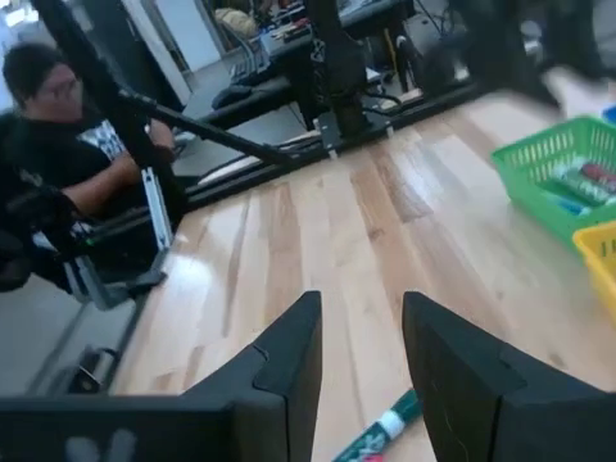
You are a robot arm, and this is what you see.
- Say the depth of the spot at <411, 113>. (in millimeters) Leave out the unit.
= 730
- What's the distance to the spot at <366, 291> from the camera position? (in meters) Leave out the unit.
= 0.426
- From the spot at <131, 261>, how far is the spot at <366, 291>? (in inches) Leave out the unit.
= 23.5
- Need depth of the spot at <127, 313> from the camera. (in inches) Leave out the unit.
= 22.9
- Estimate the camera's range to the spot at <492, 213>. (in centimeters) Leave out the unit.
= 44.6
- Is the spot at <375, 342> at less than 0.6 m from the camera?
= Yes
